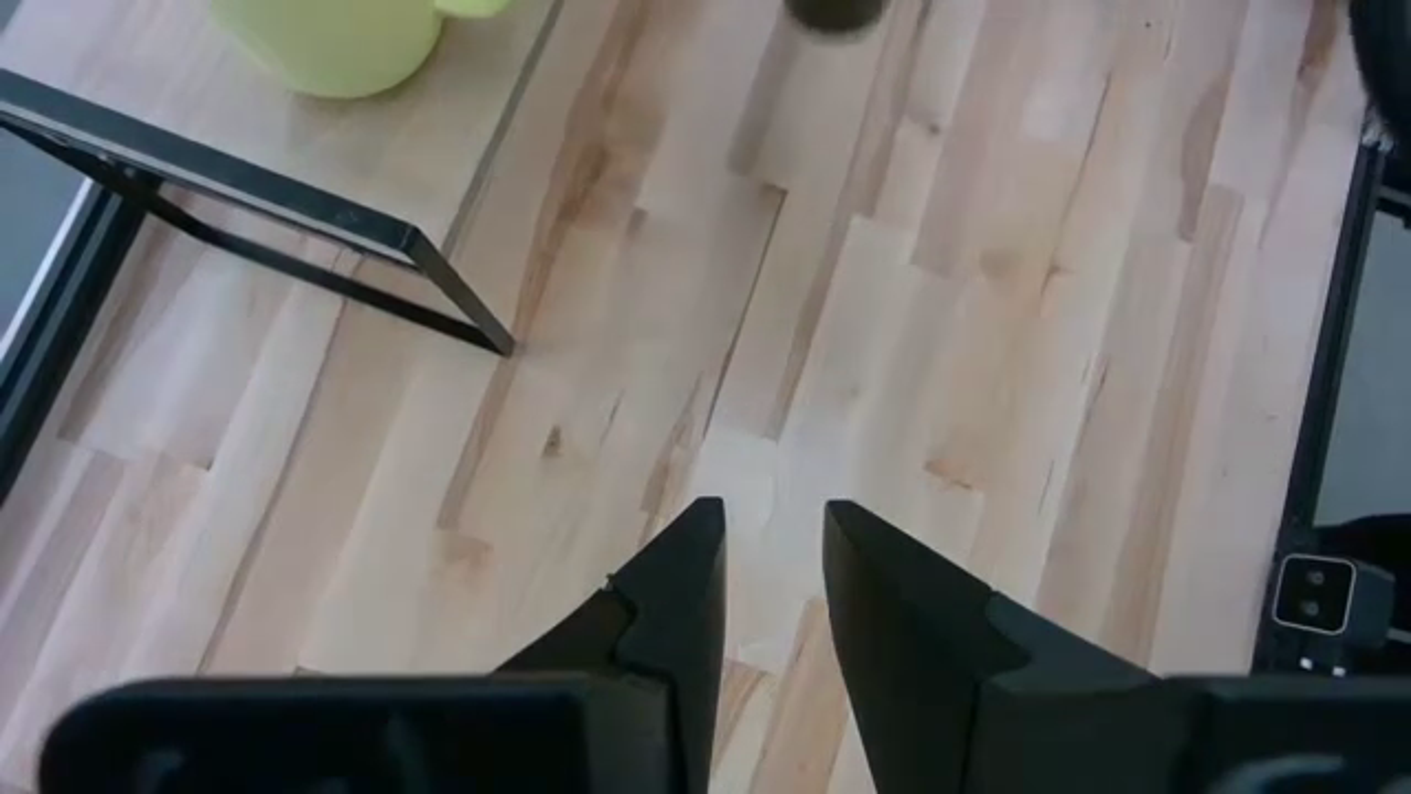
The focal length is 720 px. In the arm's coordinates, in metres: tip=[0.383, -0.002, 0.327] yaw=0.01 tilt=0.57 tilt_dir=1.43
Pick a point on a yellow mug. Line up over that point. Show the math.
Yellow mug: at (340, 47)
Spot straight below the gripper: (680, 554)
Gap right in the picture: about -0.132 m
Gap up in the picture: about 0.175 m
Picture right, in the arm's axes = (cos(yaw), sin(yaw)) = (cos(0.01), sin(0.01)) = (1.000, 0.010)
Picture up, in the arm's axes = (-sin(yaw), cos(yaw)) = (-0.010, 1.000)
Move = gap right * picture right + gap up * picture up = -0.132 * (1.000, 0.010) + 0.175 * (-0.010, 1.000) = (-0.134, 0.174) m
Goal = tip + move = (0.383, -0.002) + (-0.134, 0.174) = (0.249, 0.172) m
Distance to move = sqrt((-0.134)^2 + 0.174^2) = 0.220 m
Already lined up (within 0.02 m)? 0.220 >= 0.02, so no
